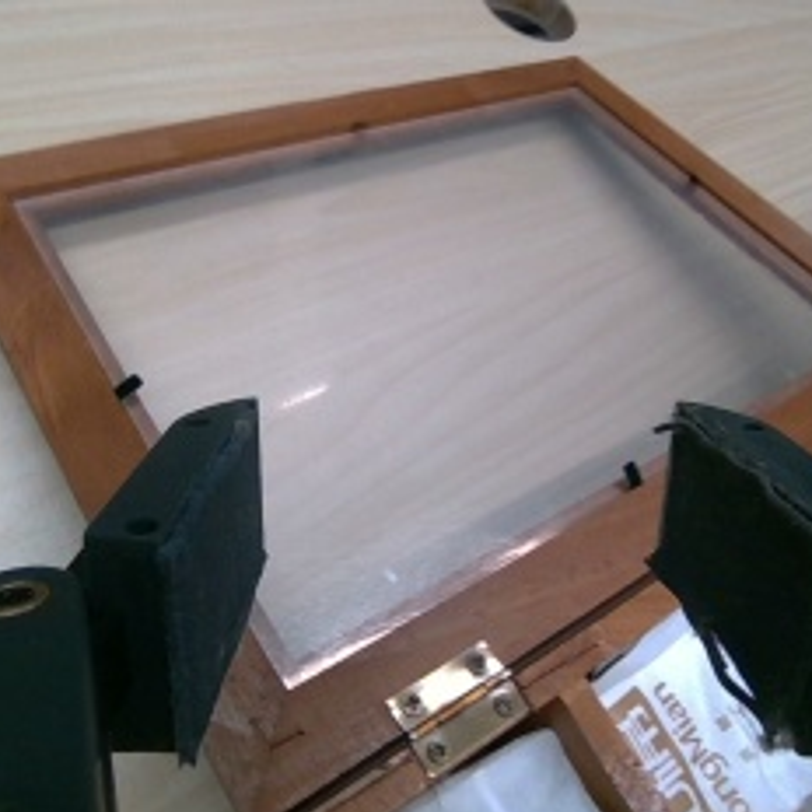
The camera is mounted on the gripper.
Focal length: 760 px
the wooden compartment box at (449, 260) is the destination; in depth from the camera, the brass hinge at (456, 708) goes farther
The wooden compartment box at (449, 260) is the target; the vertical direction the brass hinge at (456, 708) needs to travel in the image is up.
